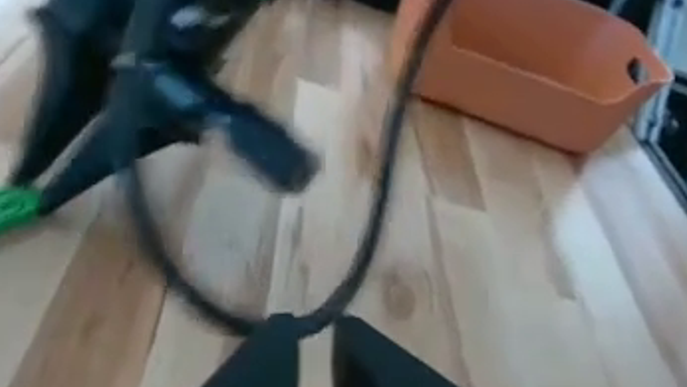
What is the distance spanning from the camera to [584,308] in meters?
0.372

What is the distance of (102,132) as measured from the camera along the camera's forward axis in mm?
262

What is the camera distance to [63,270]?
0.834 feet

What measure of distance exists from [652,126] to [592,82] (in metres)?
0.075

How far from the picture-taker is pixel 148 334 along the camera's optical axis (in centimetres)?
24.6

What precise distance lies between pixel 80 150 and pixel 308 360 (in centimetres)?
13.3

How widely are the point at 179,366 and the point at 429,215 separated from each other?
195mm

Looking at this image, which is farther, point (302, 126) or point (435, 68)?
point (435, 68)

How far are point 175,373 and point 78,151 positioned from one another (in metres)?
0.106

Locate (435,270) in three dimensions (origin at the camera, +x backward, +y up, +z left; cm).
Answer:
(-34.9, -4.2, -4.8)

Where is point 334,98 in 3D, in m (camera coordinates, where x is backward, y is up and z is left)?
(-0.467, 0.067, 0.008)

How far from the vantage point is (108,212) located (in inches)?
11.46

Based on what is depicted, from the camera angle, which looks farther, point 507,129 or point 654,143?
point 654,143

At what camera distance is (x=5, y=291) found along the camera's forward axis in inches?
9.30

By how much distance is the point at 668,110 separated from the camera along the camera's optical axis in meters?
0.706

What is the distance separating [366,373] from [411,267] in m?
0.267

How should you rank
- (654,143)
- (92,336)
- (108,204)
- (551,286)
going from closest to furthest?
(92,336) → (108,204) → (551,286) → (654,143)

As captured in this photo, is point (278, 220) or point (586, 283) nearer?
point (278, 220)

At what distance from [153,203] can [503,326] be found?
0.186 metres

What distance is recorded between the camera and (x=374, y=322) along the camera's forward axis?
30.0 cm

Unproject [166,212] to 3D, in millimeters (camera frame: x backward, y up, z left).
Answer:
(-306, -10, 87)

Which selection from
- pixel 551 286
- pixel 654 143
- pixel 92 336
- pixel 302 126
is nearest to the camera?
pixel 92 336

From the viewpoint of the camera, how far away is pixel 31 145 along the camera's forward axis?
263mm
